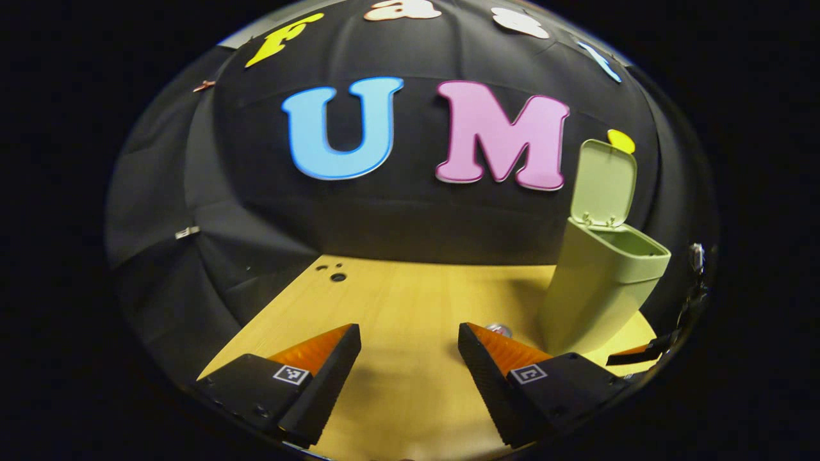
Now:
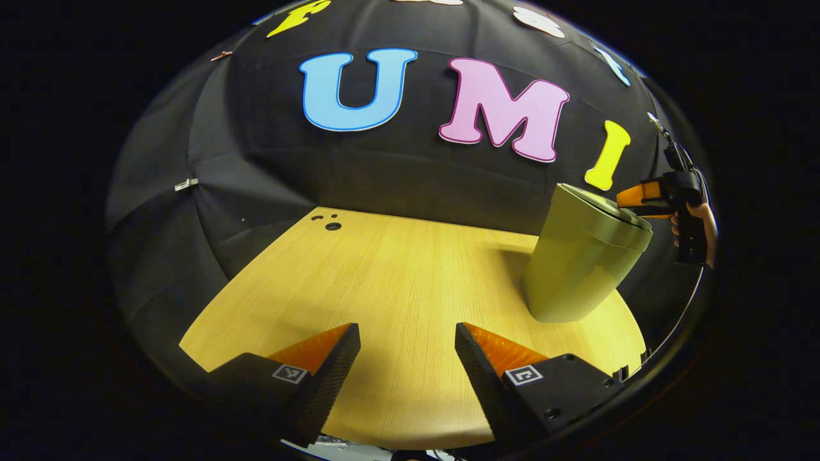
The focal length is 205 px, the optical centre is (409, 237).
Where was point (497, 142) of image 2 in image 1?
[500, 176]
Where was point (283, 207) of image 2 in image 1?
[287, 256]
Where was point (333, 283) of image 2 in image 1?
hidden
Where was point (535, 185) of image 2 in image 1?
[545, 216]
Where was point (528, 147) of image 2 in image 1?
[533, 177]
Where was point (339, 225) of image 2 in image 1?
[345, 275]
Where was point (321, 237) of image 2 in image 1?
[328, 286]
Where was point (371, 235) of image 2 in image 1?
[378, 285]
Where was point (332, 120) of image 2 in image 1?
[323, 167]
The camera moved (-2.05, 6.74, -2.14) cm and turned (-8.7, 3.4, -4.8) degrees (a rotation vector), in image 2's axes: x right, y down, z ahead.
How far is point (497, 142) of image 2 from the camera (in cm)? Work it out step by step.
Match in image 1: (500, 176)
Lens distortion: too large to triangulate
Depth by eye: about 46.7 cm
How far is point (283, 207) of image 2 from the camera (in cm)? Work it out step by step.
Match in image 1: (287, 256)
Lens distortion: too large to triangulate
Depth by eye: about 65.3 cm
